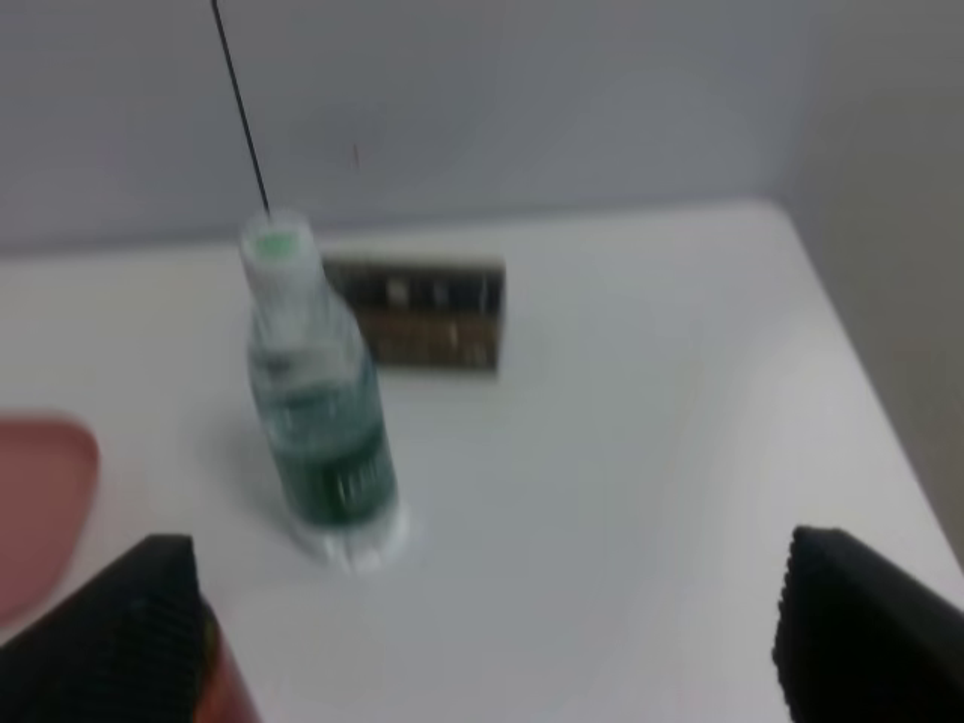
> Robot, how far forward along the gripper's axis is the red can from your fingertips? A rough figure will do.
roughly 197 mm
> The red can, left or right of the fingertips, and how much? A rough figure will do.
106 mm to the left
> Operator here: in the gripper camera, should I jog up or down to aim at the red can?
down
